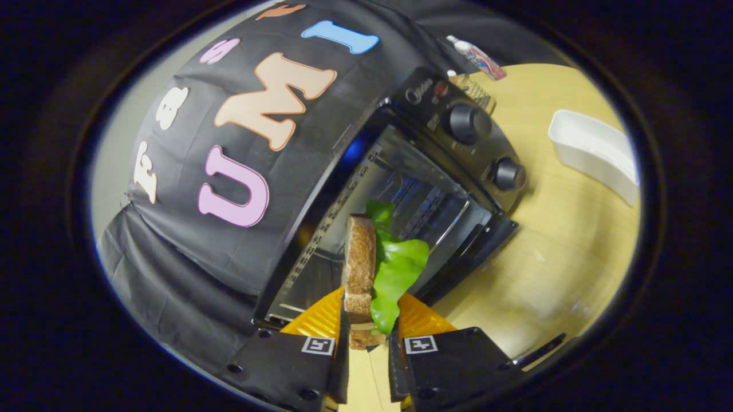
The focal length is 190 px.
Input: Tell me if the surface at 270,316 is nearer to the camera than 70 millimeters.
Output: No.
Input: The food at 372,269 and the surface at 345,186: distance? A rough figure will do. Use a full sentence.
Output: The actual distance between the food at 372,269 and the surface at 345,186 is close to 65 millimeters.
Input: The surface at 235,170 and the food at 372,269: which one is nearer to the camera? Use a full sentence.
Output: Out of the surface at 235,170 and the food at 372,269, closest to the camera is the food at 372,269.
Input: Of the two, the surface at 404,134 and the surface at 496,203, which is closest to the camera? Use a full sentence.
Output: Checking the surface at 404,134 against the surface at 496,203, the one with less depth is the surface at 404,134.
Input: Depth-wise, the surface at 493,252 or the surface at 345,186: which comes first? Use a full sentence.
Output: Of the two, the surface at 493,252 and the surface at 345,186, the one nearest the camera is the surface at 345,186.
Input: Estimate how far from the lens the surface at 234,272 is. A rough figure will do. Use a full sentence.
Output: The camera is separated from the surface at 234,272 by 667 millimeters.
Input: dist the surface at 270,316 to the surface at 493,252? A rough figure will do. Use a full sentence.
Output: The straight-line distance between the surface at 270,316 and the surface at 493,252 is 271 millimeters.
